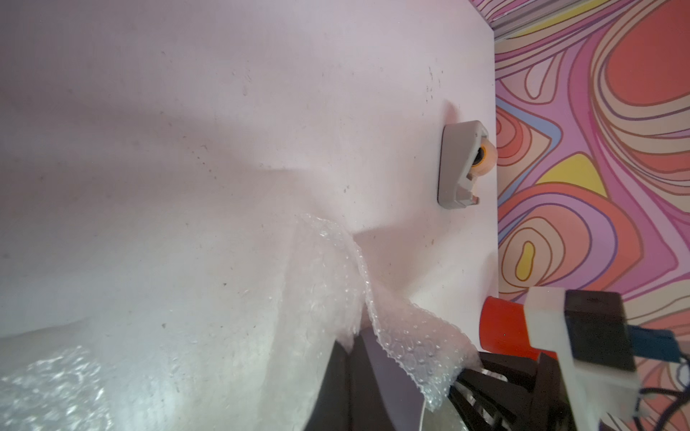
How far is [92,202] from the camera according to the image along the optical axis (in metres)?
0.113

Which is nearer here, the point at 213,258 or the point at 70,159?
the point at 70,159

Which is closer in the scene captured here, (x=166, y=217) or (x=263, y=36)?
(x=166, y=217)

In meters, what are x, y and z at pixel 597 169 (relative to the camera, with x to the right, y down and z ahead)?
(0.495, -0.078, 0.472)

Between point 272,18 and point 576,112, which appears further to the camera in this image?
point 576,112

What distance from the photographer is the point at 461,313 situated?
0.419 m

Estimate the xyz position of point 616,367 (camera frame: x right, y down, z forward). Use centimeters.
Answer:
(13.9, 7.5, 12.3)

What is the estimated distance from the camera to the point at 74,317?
0.360 feet

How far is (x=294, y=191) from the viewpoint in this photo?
0.613ft

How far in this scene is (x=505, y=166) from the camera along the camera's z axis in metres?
0.584

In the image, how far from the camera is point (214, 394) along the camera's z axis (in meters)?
0.151

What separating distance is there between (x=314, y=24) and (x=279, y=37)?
4.0 cm

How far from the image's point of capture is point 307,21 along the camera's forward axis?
19.3 cm

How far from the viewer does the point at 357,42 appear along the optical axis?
23.2 centimetres

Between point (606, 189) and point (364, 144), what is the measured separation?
53.6 cm

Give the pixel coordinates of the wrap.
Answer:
[328, 276]

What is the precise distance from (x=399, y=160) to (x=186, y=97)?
0.696 feet

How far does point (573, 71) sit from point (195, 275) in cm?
71.3
